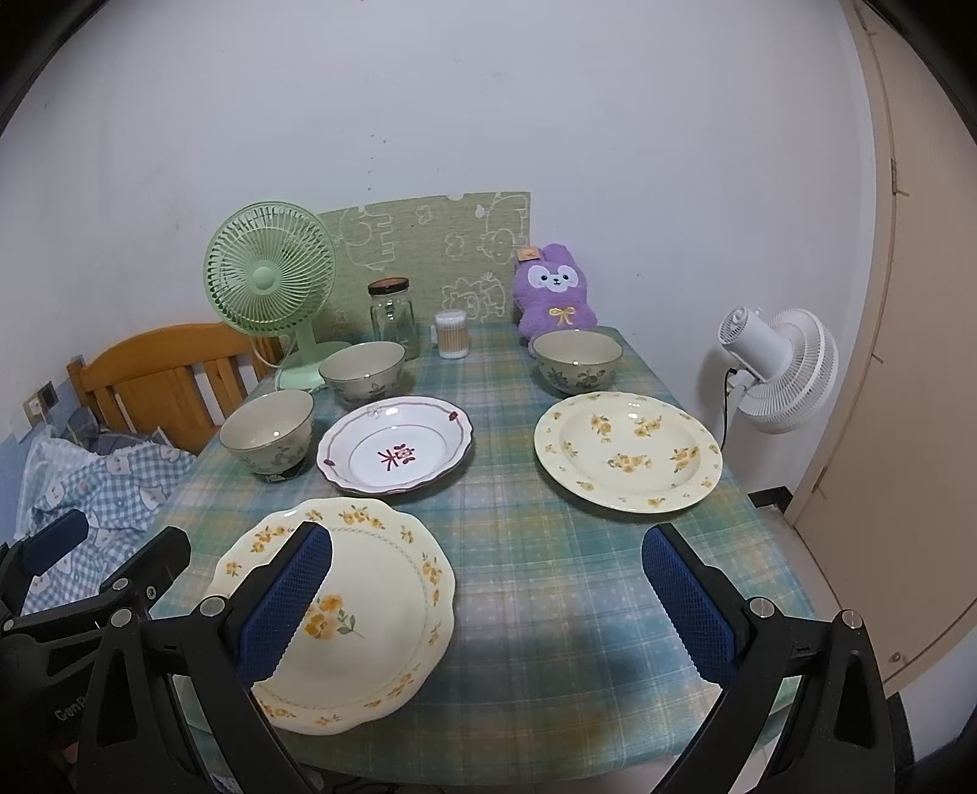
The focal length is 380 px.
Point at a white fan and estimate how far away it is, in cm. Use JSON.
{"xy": [788, 354], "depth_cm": 56.9}
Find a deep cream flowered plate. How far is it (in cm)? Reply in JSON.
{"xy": [632, 453], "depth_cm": 40.0}
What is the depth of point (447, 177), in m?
0.590
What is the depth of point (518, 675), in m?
0.216
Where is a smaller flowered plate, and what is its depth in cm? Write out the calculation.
Location: (395, 444)
Opposite edges: (321, 470), (469, 420)
Apparent size = sqrt((469 - 321)**2 + (470 - 420)**2) = 156 px
Physical size ~ 17.2 cm
Depth = focal length * physical size / apparent size = 380 * 17.2 / 156 = 41.9 cm
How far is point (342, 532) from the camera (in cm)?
31.2
